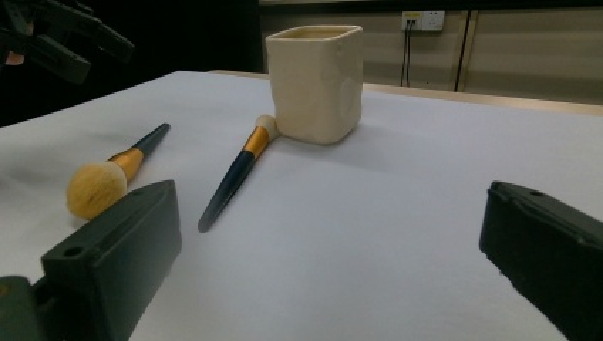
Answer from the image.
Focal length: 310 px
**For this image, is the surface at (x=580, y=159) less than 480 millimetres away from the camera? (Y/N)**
Y

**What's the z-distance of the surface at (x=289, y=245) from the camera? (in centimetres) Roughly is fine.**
roughly 21 centimetres

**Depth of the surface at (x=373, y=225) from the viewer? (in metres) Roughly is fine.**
roughly 0.22 metres

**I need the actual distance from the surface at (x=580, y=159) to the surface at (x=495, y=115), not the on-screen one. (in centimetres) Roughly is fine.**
roughly 11 centimetres

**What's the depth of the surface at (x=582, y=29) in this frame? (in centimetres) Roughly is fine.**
roughly 111 centimetres

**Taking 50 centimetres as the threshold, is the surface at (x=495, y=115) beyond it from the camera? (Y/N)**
N

